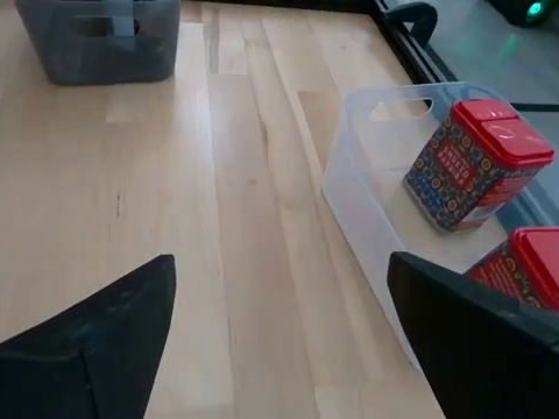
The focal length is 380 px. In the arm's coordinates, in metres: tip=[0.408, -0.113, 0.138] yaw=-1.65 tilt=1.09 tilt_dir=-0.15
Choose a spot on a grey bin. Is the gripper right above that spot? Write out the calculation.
Grey bin: at (104, 41)
Going straight down, the gripper lands at: (232, 407)
Gap right in the image ≈ -0.123 m
Gap up in the image ≈ 0.263 m
Image right, in the arm's axes = (cos(yaw), sin(yaw)) = (cos(-1.65), sin(-1.65)) = (-0.079, -0.997)
Image up, in the arm's axes = (-sin(yaw), cos(yaw)) = (0.997, -0.079)
Move = gap right × image right + gap up × image up = -0.123 × (-0.079, -0.997) + 0.263 × (0.997, -0.079) = (0.272, 0.102) m
Target = tip + move = (0.408, -0.113) + (0.272, 0.102) = (0.680, -0.011) m
Distance to move = √(0.272² + 0.102²) = 0.290 m
Lined up (within 0.02 m)? 0.290 ≥ 0.02, so no
